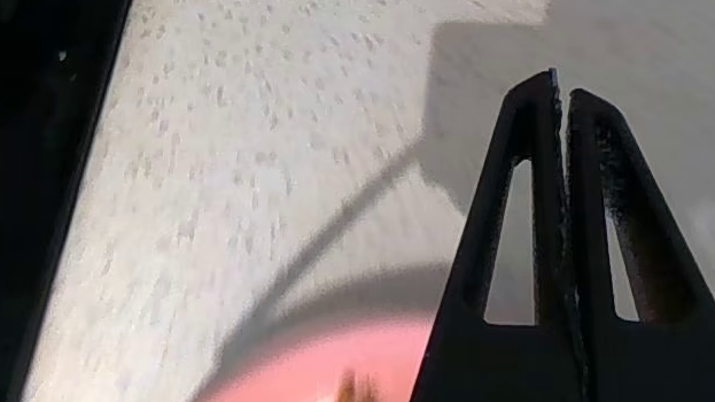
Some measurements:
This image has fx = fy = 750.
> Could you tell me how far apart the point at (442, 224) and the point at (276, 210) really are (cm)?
As the crow flies, the point at (442, 224) to the point at (276, 210) is 7.1 cm.
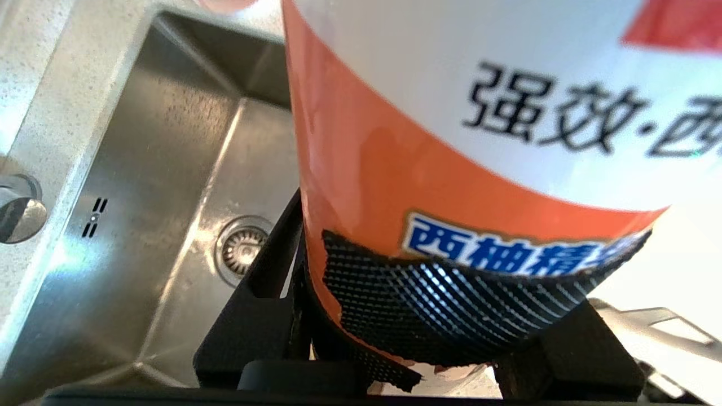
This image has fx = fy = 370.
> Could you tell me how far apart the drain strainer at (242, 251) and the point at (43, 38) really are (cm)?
As the crow flies, the drain strainer at (242, 251) to the point at (43, 38) is 36.0 cm.
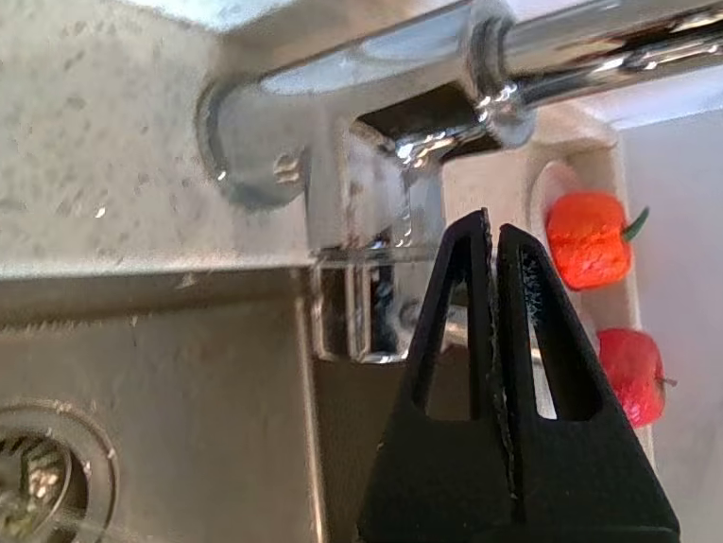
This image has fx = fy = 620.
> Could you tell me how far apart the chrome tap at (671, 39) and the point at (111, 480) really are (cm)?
As the crow flies, the chrome tap at (671, 39) to the point at (111, 480) is 41.3 cm.
